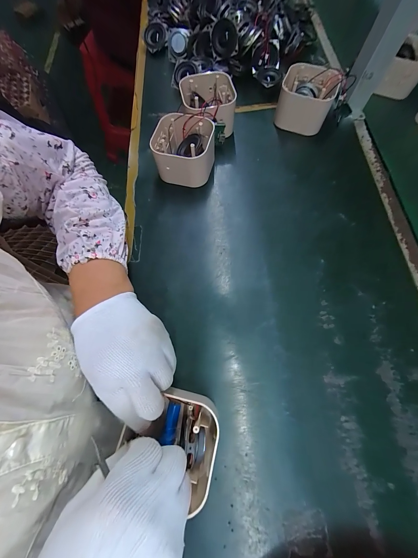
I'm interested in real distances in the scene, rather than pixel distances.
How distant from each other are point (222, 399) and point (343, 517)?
0.158 m

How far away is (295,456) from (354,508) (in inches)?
2.68

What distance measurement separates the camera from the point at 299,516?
0.754 ft

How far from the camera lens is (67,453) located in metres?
0.194

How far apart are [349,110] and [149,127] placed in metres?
0.373

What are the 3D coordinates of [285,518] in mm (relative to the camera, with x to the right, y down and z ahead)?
(78, 244, 230)

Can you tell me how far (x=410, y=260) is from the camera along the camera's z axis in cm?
32.6

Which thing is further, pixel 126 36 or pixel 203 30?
pixel 126 36

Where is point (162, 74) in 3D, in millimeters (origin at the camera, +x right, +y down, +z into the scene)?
(-104, -461, 507)

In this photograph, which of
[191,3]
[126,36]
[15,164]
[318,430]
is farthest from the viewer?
[126,36]

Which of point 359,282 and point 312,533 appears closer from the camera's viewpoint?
point 312,533

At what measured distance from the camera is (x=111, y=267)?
0.254m

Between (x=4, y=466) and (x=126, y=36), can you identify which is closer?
(x=4, y=466)

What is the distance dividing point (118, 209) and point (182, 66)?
0.379 m

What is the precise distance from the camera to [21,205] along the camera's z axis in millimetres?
242

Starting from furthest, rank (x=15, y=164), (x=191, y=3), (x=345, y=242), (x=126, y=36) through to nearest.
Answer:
(x=126, y=36) > (x=191, y=3) > (x=345, y=242) > (x=15, y=164)

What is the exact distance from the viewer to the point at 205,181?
14.54 inches

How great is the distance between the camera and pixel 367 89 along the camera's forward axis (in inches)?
15.84

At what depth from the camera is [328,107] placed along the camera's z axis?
1.240 ft

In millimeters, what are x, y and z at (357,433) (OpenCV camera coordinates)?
(166, 173, 252)

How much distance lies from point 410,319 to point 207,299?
0.263 m

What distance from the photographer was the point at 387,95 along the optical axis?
42.8 centimetres

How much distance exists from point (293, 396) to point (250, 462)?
85 mm
